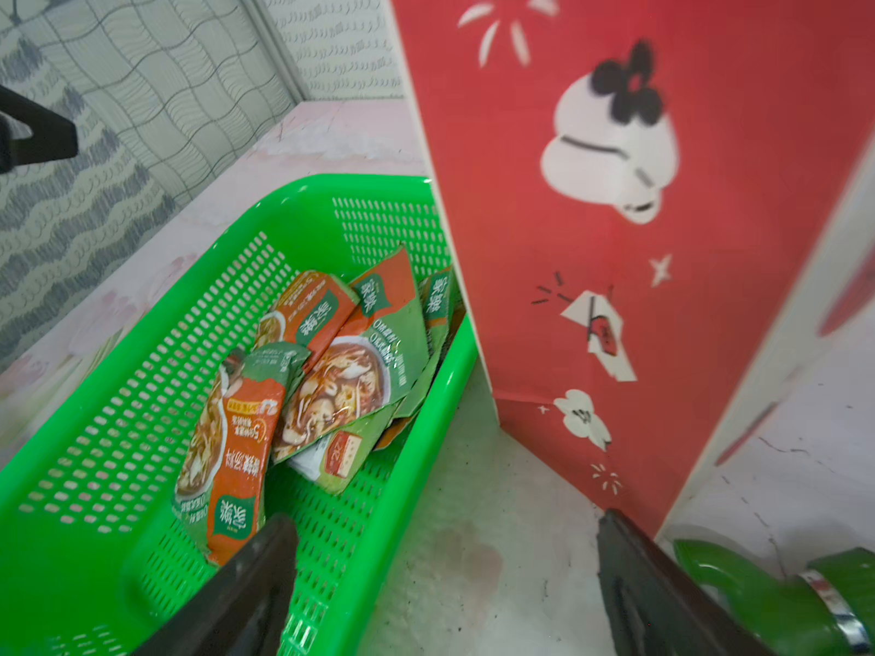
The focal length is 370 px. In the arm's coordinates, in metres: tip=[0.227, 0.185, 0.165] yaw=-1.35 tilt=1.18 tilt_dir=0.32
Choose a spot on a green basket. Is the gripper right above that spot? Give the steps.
Green basket: pixel (65, 566)
Spot straight below the gripper: (509, 597)
Gap right in the picture ~ -0.293 m
Gap up in the picture ~ 0.017 m
Picture right, in the arm's axes = (cos(yaw), sin(yaw)) = (cos(-1.35), sin(-1.35)) = (0.219, -0.976)
Picture up, in the arm's axes = (-sin(yaw), cos(yaw)) = (0.976, 0.219)
Move = gap right * picture right + gap up * picture up = -0.293 * (0.219, -0.976) + 0.017 * (0.976, 0.219) = (-0.048, 0.290) m
Goal = tip + move = (0.227, 0.185) + (-0.048, 0.290) = (0.179, 0.475) m
Distance to move = sqrt((-0.048)**2 + 0.290**2) = 0.294 m
Lined up (within 0.02 m)? 0.294 >= 0.02, so no
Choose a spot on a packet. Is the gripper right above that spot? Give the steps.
Packet: pixel (218, 499)
Spot straight below the gripper: (509, 597)
Gap right in the picture ~ -0.193 m
Gap up in the picture ~ 0.052 m
Picture right, in the arm's axes = (cos(yaw), sin(yaw)) = (cos(-1.35), sin(-1.35)) = (0.219, -0.976)
Picture up, in the arm's axes = (-sin(yaw), cos(yaw)) = (0.976, 0.219)
Move = gap right * picture right + gap up * picture up = -0.193 * (0.219, -0.976) + 0.052 * (0.976, 0.219) = (0.008, 0.200) m
Goal = tip + move = (0.227, 0.185) + (0.008, 0.200) = (0.235, 0.385) m
Distance to move = sqrt(0.008**2 + 0.200**2) = 0.200 m
Lined up (within 0.02 m)? 0.200 >= 0.02, so no
